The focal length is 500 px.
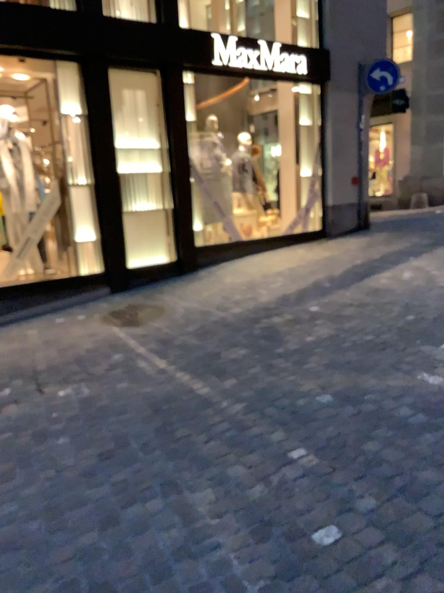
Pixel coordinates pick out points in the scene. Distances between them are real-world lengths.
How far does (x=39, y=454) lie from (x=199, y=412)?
2.96 ft

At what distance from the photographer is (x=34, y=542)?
2.01m

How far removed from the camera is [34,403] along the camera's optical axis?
11.2 feet

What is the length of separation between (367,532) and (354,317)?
2548 mm

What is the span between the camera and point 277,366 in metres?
3.43

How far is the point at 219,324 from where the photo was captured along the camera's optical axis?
4.58 metres

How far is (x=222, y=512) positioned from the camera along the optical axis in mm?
2020

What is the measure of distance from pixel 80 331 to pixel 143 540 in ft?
10.4

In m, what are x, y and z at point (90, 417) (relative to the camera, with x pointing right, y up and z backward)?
(-0.81, -0.78, -3.09)

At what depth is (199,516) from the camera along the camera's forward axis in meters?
2.01

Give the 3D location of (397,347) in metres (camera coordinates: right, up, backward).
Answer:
(1.20, -0.39, -3.39)

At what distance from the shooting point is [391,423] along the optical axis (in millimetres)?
2461

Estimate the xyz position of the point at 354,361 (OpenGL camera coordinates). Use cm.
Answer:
(87, -47, -329)

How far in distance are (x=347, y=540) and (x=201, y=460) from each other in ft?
2.77

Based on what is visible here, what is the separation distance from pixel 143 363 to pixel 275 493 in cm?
200

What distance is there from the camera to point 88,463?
100 inches

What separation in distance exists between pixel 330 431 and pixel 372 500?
556 mm

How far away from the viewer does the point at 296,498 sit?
2035 millimetres
